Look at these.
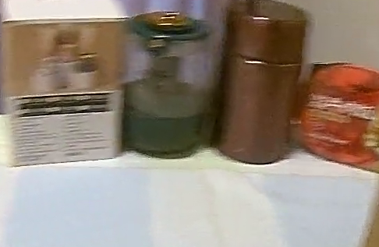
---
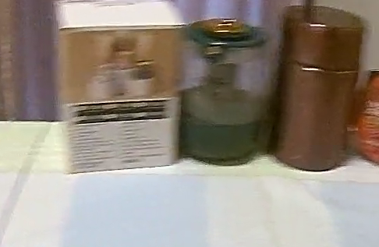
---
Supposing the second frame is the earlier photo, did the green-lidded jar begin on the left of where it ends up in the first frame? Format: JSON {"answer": "no"}
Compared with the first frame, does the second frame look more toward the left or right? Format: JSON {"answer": "left"}
